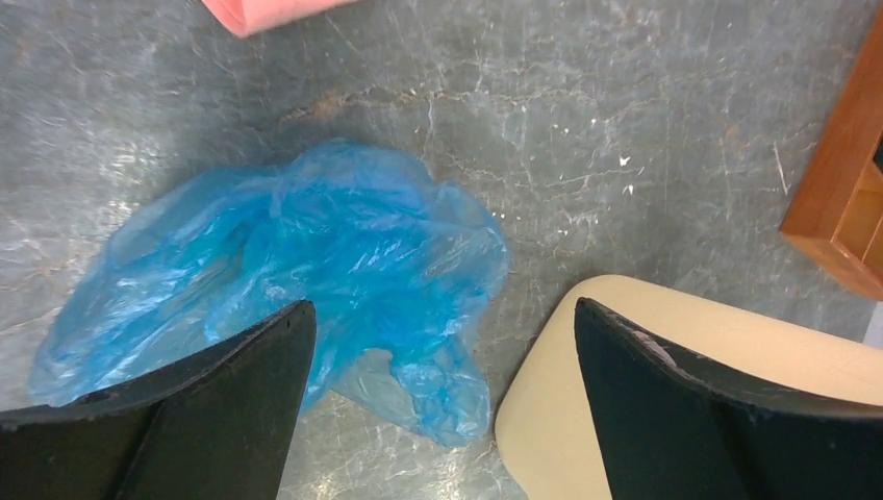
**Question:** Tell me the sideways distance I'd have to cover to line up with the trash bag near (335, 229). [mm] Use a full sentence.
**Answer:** The left-right offset of the trash bag with respect to the end effector is 43 mm left.

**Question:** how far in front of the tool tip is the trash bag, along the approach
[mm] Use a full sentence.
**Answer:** The forward offset of the trash bag from the gripper's fingertips along the approach axis is 42 mm.

